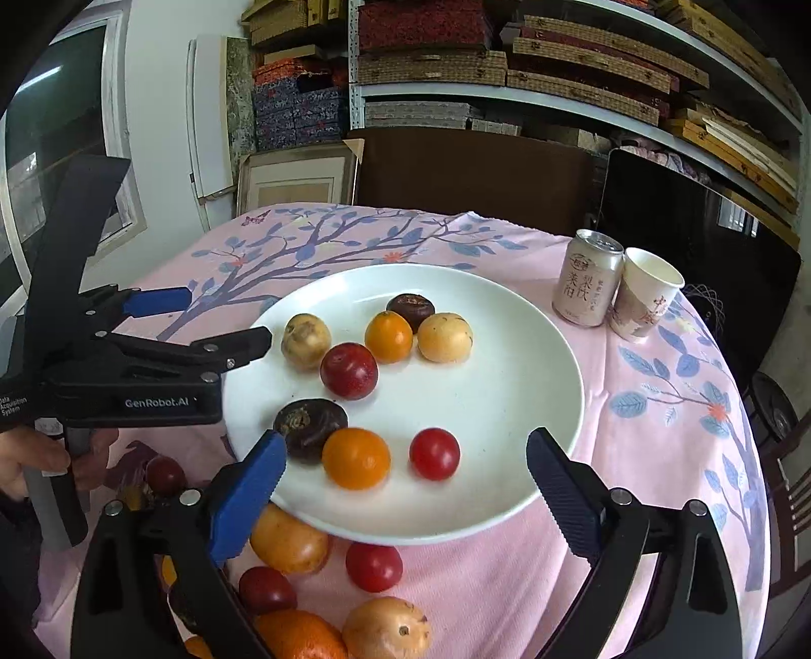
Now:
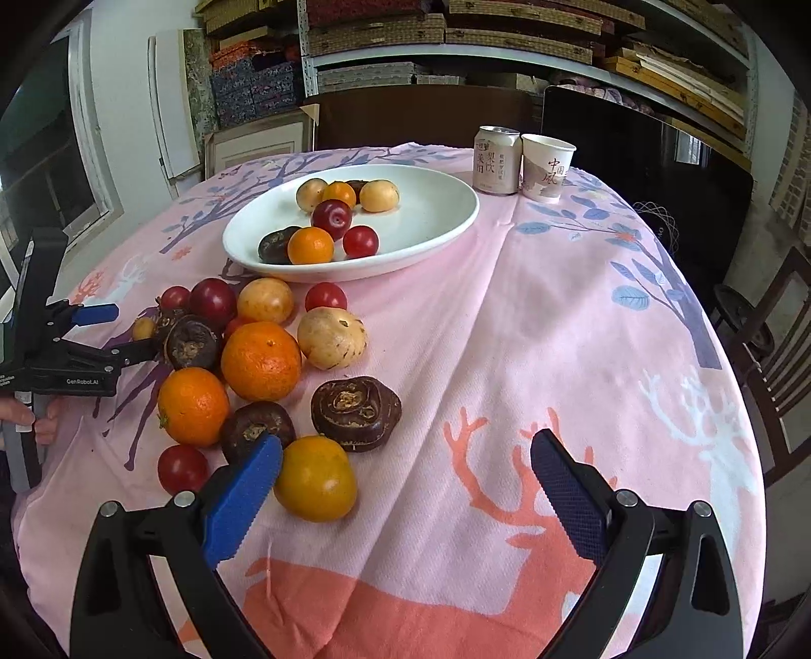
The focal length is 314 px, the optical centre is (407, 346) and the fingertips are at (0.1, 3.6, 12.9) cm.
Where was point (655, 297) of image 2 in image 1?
[733, 510]
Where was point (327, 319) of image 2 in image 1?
[385, 632]
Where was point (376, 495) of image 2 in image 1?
out of view
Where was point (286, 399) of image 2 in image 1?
out of view
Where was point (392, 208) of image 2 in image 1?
[460, 357]
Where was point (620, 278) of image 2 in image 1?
[710, 494]
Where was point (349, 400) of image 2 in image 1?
out of view
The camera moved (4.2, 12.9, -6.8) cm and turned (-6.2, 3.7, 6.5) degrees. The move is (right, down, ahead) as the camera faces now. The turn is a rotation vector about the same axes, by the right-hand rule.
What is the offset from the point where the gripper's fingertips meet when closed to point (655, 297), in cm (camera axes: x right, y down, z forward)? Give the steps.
In image 1: (733, 510)
Lens distortion: too large to triangulate
Depth ~ 20.8 cm
Right of the camera ~ 21.8 cm
Down from the camera ~ -4.3 cm
Offset = (right, down, depth) - fingertips = (21.8, -4.3, 20.8) - (0.1, 3.6, 12.9) = (21.7, -7.9, 7.9) cm
Would closing now pinch that exact spot? no
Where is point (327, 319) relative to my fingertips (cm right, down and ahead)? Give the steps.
In image 1: (385, 632)
Lens distortion: too large to triangulate
Depth ~ 16.9 cm
Right of the camera = (x - centre x) * depth / focal length = (327 - 407) * 16.9 / 314 = -4.3 cm
Down from the camera = (y - centre y) * depth / focal length = (319 - 346) * 16.9 / 314 = -1.5 cm
Offset = (right, down, depth) - fingertips = (-4.3, -1.5, 16.9) - (0.1, 3.6, 12.9) = (-4.4, -5.1, 4.0) cm
Would closing now pinch that exact spot? no
